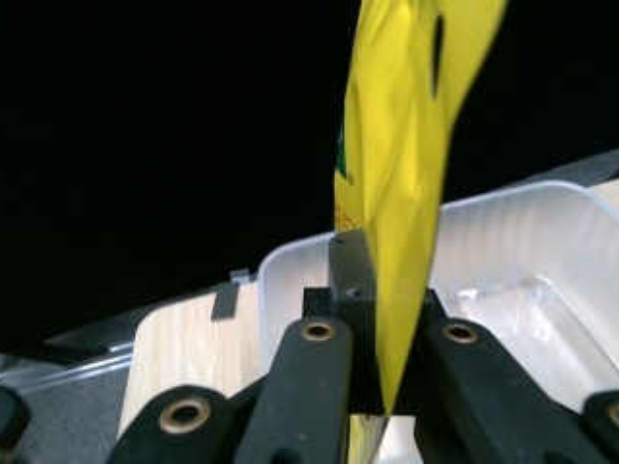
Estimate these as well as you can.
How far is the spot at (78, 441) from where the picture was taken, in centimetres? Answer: approximately 102.5 centimetres
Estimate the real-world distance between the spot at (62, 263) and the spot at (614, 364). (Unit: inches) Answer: approximately 39.8 inches
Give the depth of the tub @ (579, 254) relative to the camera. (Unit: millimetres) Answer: approximately 298 millimetres
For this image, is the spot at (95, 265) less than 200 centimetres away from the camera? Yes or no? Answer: yes
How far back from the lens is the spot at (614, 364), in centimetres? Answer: approximately 27.6 centimetres
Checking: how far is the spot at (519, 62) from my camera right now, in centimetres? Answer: approximately 92.0 centimetres
